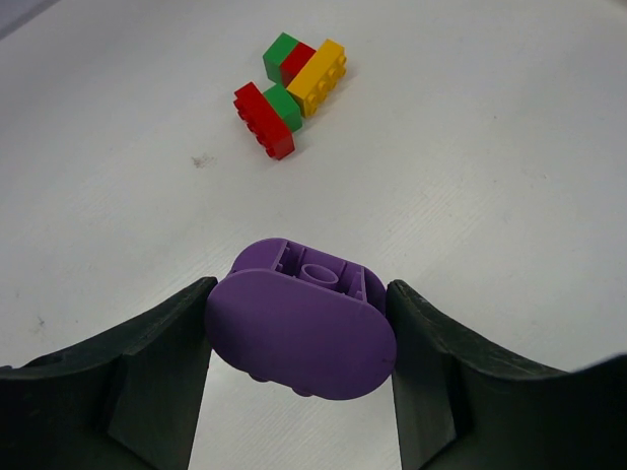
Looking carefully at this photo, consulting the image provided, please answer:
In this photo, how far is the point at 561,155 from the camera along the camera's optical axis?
1.135 ft

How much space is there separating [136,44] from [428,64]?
292mm

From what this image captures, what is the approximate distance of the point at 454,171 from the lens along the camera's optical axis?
348mm

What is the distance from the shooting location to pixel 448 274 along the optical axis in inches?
12.71

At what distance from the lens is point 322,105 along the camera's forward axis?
37.2cm

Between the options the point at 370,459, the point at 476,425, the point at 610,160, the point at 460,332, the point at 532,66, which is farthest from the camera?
the point at 532,66

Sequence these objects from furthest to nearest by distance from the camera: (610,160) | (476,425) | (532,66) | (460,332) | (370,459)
(532,66), (610,160), (370,459), (460,332), (476,425)

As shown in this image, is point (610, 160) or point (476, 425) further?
point (610, 160)

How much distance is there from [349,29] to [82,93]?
0.271 metres

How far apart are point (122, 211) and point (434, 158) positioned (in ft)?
0.924

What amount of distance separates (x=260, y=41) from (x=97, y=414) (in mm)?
398

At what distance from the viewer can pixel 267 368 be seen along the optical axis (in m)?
0.124

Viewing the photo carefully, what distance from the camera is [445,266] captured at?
1.065 feet

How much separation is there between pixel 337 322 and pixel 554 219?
29.1 centimetres

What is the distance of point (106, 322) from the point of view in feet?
1.069

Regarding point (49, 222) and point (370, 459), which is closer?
point (370, 459)

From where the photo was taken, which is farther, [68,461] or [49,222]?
[49,222]

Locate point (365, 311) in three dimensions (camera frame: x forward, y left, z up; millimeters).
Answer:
(117, -15, -23)

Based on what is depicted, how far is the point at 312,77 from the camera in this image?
345 mm

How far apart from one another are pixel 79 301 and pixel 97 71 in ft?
0.755

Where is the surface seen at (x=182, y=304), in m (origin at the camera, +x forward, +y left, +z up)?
(0.114, 0.038, -0.020)

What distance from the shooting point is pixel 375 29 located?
39.3 centimetres

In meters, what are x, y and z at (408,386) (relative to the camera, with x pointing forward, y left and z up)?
(0.107, -0.026, -0.041)
